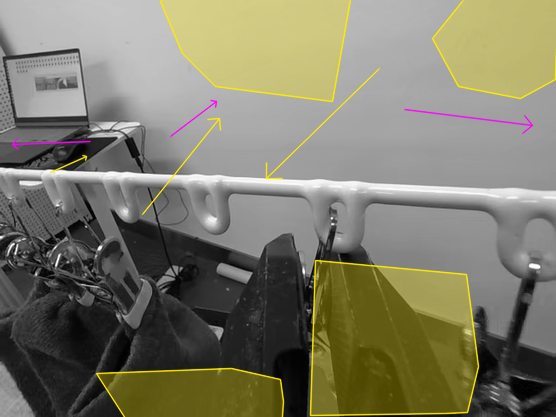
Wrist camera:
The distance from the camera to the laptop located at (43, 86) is 1.04 metres.
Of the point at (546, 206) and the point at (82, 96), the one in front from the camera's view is the point at (546, 206).
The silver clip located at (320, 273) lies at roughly 0.08 metres from the camera.
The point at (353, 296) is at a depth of 0.07 metres.
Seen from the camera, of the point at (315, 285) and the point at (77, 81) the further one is the point at (77, 81).
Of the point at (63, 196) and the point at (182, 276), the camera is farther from the point at (182, 276).
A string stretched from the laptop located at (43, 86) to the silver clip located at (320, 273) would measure 1.27 metres.
